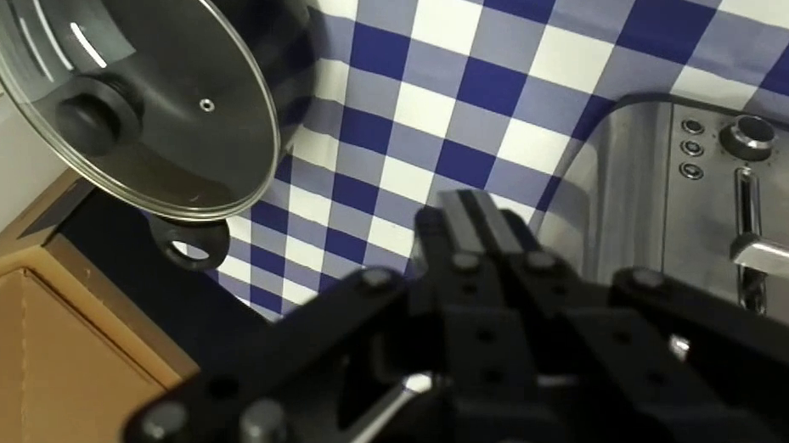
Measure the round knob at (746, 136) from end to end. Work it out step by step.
True size ≈ 2.7 cm
Opposite edges: (742, 160), (751, 115)
Size in pixels = √((751 - 742)² + (160 - 115)²) = 46 px
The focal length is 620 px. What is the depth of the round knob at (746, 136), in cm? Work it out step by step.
Depth = focal length × true size / size in pixels = 620 × 2.7 / 46 = 36.4 cm
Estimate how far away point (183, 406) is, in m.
0.086
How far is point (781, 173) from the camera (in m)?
0.352
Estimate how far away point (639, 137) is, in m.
0.379
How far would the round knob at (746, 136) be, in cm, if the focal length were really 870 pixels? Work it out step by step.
Depth = focal length × true size / size in pixels = 870 × 2.7 / 46 = 51.1 cm
